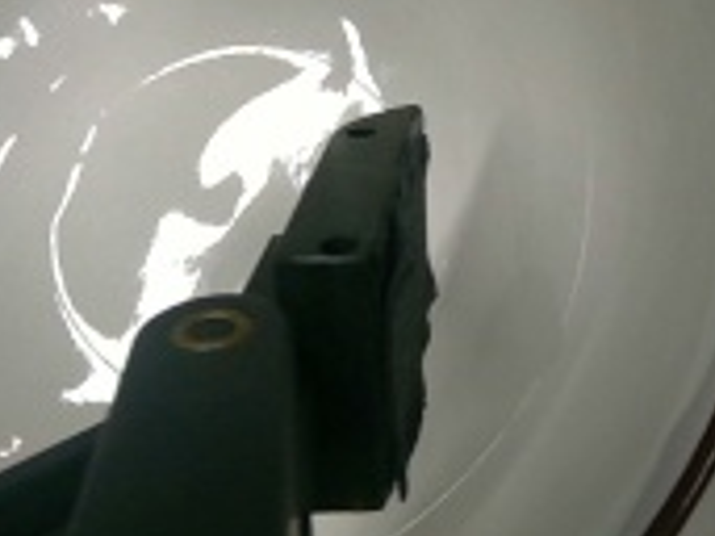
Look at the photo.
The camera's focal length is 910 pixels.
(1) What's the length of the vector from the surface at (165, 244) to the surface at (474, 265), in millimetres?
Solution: 46 mm
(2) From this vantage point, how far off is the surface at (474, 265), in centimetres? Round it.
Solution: 13 cm
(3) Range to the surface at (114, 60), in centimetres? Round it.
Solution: 15 cm
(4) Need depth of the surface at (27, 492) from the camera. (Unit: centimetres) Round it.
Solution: 7 cm
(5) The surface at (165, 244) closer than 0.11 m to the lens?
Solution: no
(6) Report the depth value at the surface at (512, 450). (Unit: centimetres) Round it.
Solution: 12 cm
